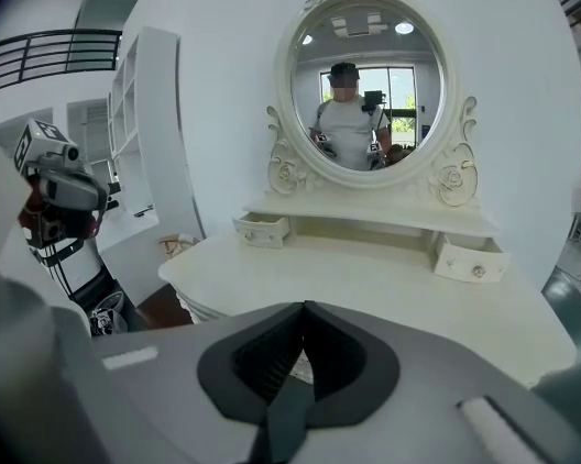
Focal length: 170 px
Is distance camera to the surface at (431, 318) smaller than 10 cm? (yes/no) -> No
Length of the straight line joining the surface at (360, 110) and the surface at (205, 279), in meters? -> Approximately 0.640 m
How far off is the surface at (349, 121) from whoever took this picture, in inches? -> Approximately 17.2 in
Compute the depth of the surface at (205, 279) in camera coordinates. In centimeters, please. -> Approximately 37.6 cm
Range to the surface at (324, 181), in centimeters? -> Approximately 52.3 cm
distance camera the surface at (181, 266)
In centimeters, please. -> Approximately 43.0 cm
